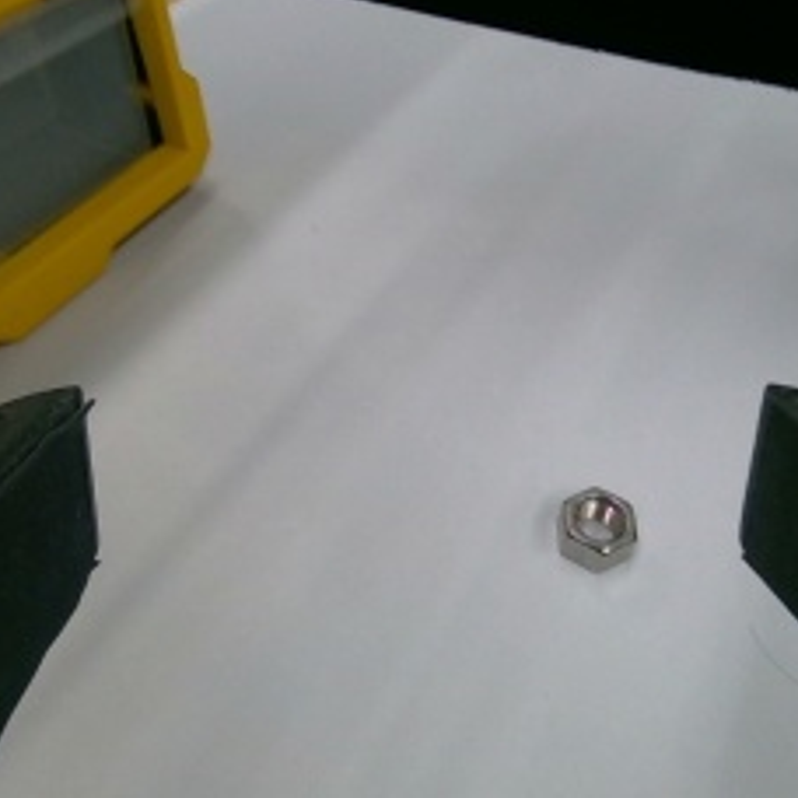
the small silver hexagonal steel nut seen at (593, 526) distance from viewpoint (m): 0.225
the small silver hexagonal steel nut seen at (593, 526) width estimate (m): 0.022
